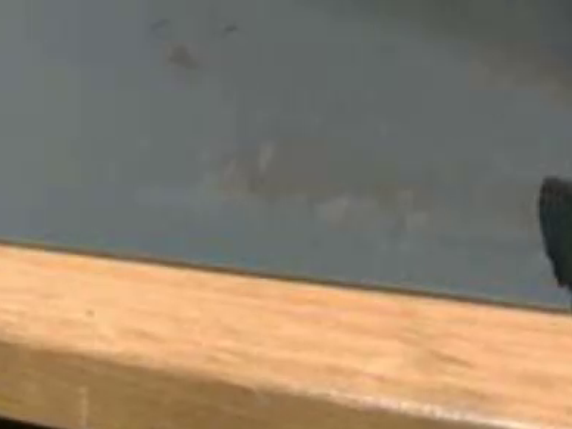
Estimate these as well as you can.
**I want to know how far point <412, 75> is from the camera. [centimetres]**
29.9 cm.

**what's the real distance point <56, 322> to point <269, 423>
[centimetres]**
6.3 cm.

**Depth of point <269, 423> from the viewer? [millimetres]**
186 mm.

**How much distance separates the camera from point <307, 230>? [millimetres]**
223 mm.

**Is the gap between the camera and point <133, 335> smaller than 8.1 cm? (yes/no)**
No.

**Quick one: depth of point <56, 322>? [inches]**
7.7 in.

